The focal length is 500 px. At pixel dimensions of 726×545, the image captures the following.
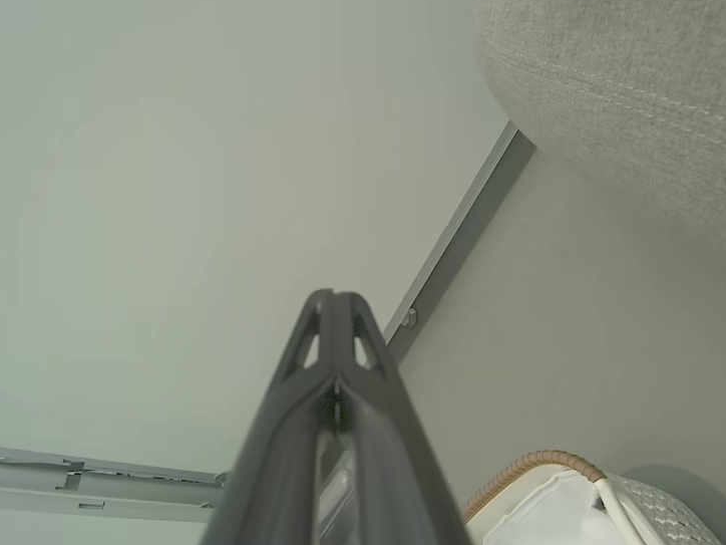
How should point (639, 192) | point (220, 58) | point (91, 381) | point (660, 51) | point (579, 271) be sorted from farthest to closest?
point (91, 381)
point (579, 271)
point (220, 58)
point (639, 192)
point (660, 51)

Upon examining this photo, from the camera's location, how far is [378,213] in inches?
27.66

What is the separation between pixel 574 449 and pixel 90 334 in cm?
64.3

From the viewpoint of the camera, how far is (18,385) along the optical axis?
685 millimetres

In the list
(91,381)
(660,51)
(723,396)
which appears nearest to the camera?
(660,51)

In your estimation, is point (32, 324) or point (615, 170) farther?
point (32, 324)

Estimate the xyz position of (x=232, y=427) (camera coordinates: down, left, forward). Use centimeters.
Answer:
(27.1, 22.8, 84.4)

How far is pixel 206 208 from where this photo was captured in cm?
62.9

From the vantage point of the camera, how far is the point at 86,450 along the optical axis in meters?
0.78

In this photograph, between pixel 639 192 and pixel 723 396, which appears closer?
pixel 639 192

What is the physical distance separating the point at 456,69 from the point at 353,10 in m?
0.15

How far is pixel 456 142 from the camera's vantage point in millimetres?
678

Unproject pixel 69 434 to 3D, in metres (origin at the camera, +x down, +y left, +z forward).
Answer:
(0.264, 0.476, 0.757)

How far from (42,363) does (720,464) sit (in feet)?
2.66

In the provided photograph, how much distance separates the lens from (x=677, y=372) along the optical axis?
1.610ft

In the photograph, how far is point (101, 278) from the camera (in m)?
0.64

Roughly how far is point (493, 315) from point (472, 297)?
0.06 metres

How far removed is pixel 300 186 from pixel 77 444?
1.867 feet

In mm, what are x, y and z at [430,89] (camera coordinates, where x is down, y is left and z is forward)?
(-232, -86, 630)

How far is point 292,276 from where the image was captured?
72.0 cm

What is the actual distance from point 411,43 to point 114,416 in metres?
0.71

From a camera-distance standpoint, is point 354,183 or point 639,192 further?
point 354,183

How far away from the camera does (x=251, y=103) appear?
1.898ft
